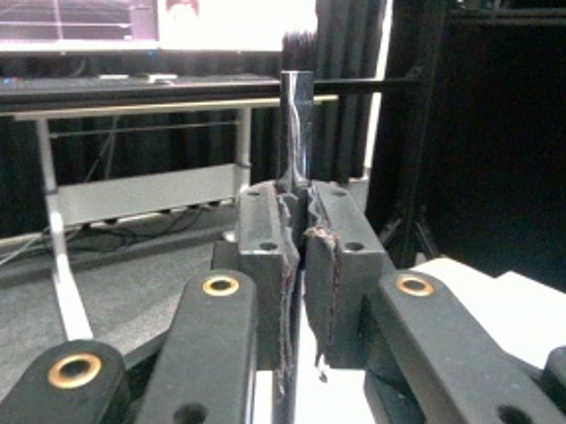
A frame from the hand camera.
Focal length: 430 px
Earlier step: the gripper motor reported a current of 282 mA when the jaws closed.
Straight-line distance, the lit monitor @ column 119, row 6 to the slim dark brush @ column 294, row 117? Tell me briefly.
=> They're about 1.50 metres apart.
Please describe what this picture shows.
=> A dark two-jawed gripper holds a slim brush upright, with a desk, bright screens and black curtains in the background.
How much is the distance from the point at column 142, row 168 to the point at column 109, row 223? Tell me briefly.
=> 0.36 metres
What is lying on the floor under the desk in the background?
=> Some dark cables
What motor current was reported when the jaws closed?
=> 282 mA
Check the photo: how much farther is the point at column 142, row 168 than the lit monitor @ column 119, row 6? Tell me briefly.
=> 0.53 metres.
